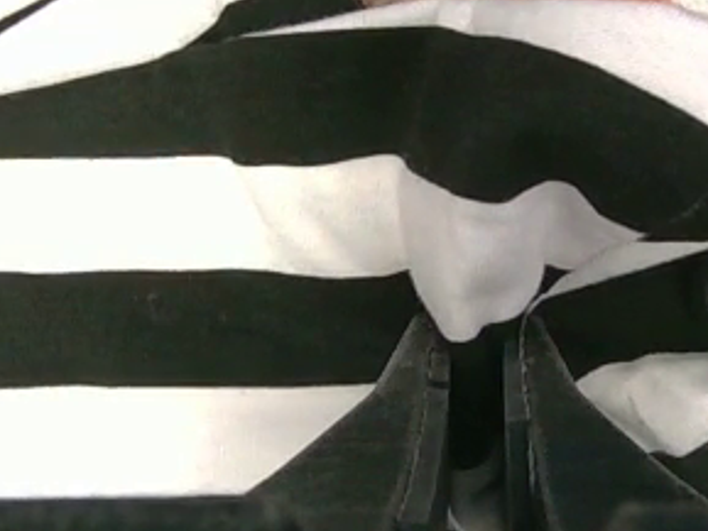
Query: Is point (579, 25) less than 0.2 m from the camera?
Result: Yes
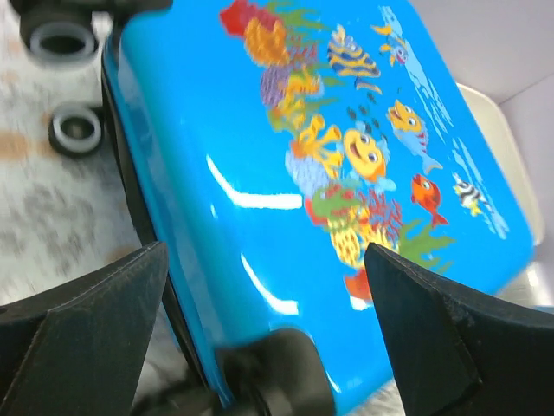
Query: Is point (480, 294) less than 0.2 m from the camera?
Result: Yes
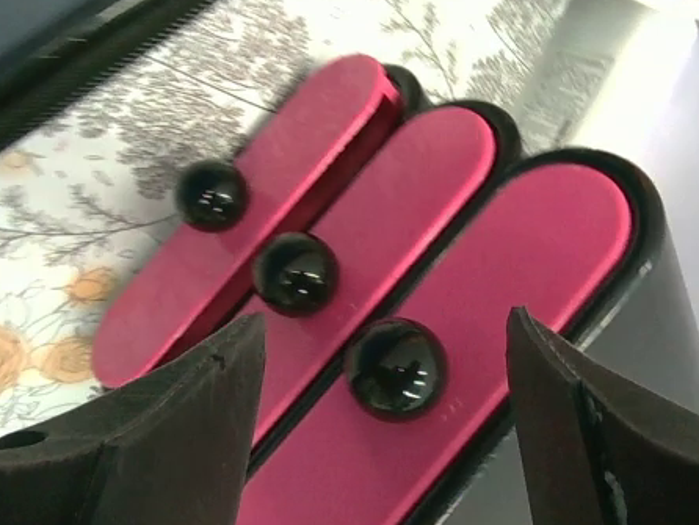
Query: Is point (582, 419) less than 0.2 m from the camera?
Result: Yes
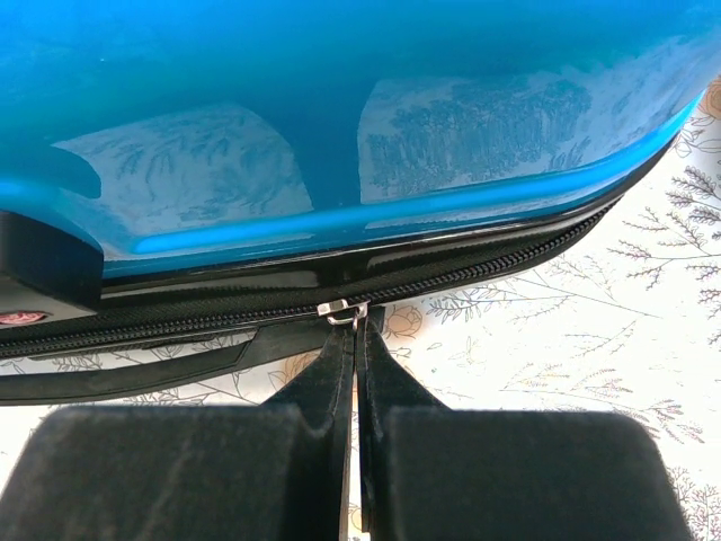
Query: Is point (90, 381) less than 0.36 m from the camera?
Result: Yes
